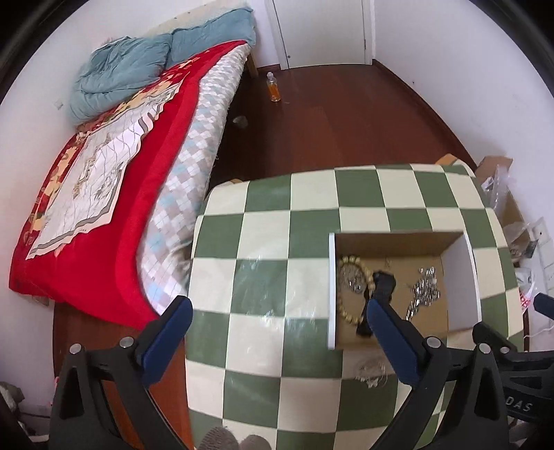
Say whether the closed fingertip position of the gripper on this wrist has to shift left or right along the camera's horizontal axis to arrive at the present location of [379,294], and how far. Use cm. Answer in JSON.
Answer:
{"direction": "right", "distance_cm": 10.3}

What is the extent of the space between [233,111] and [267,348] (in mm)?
1486

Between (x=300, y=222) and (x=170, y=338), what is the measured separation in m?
0.25

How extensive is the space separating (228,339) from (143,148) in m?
0.47

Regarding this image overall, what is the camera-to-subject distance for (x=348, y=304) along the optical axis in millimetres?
240

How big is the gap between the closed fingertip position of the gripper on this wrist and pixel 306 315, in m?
0.14

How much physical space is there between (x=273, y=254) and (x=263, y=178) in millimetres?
705

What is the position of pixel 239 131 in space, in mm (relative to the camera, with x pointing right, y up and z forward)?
(-236, 622, 1147)

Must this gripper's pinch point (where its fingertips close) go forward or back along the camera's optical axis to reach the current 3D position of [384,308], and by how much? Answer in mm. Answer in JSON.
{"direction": "back", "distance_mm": 43}

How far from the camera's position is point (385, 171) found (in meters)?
0.32

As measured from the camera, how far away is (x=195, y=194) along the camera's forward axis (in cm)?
39.8

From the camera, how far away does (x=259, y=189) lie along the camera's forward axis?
34.6 cm

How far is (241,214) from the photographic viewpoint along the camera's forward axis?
1.085 ft

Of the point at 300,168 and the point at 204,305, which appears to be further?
the point at 300,168

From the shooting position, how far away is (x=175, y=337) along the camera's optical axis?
8.3 centimetres

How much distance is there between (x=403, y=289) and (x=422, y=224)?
0.353 feet

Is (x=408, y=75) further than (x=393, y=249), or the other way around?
(x=408, y=75)

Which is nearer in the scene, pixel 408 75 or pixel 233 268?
pixel 233 268

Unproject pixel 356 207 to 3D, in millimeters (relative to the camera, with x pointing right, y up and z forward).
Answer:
(114, 42, 299)

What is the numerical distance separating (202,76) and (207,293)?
2.774 ft

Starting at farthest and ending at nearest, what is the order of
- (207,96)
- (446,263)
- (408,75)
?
1. (408,75)
2. (207,96)
3. (446,263)

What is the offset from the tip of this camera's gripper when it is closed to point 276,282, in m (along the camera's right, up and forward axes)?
(-0.003, -0.026, 0.141)

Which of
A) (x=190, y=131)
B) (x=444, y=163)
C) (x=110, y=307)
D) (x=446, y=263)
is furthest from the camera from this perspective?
(x=190, y=131)

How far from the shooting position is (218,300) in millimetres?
274

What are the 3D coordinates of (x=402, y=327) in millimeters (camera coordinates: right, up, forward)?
(52, -39, 73)

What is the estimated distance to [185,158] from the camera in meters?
0.42

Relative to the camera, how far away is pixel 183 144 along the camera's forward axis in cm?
43.8
